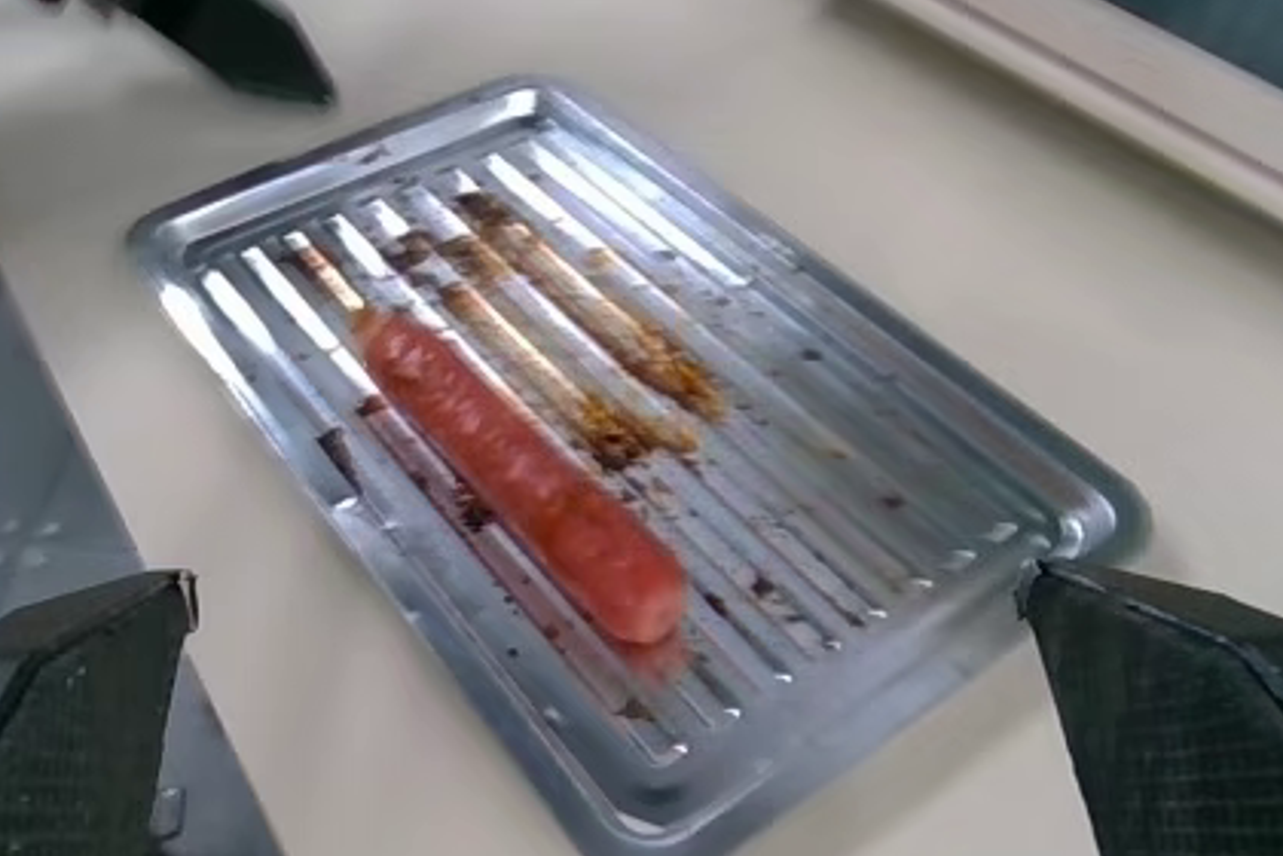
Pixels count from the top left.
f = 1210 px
Query: Would the claim that the metal sausage tray seen at (853, 499) is smaller than the red-orange sausage seen at (594, 545) be incorrect for the real objects?
Options: yes | no
Result: yes
Query: If the robot must push one through a tight opening, which is the safer choice, the metal sausage tray seen at (853, 499) or the red-orange sausage seen at (594, 545)?
Options: the metal sausage tray | the red-orange sausage
Result: the red-orange sausage
